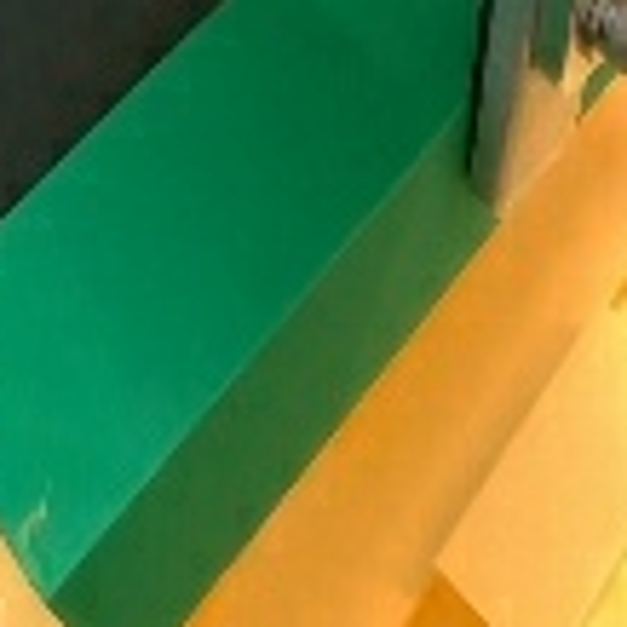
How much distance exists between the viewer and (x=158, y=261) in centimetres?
11.8

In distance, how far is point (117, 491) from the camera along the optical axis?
10.7cm

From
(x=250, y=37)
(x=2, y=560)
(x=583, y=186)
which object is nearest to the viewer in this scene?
(x=250, y=37)

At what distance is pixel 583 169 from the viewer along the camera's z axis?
26.2 centimetres

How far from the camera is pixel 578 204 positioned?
0.848 feet

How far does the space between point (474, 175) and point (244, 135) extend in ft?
0.11

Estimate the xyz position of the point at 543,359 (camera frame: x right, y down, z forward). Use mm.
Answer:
(63, 9, 243)

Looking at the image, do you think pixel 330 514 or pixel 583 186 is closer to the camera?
pixel 330 514

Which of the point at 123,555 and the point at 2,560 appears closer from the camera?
the point at 123,555

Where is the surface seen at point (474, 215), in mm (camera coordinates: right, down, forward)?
(26, -12, 146)

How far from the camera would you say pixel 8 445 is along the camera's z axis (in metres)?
0.11

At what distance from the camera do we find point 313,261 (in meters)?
0.12

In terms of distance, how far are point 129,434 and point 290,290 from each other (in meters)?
0.02

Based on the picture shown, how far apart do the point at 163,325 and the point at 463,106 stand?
0.155 ft

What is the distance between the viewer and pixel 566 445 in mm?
224

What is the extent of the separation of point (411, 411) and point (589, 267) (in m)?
0.06

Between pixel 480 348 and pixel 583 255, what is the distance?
0.121 ft

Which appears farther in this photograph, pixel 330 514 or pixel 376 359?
pixel 330 514

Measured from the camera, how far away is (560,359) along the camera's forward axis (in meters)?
0.24

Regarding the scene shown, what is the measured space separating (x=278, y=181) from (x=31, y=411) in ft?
0.13

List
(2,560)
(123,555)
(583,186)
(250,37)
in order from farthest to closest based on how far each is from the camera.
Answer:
1. (583,186)
2. (2,560)
3. (250,37)
4. (123,555)

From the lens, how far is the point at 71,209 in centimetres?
12.0

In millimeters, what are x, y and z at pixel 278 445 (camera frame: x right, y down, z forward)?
(-5, 14, 131)
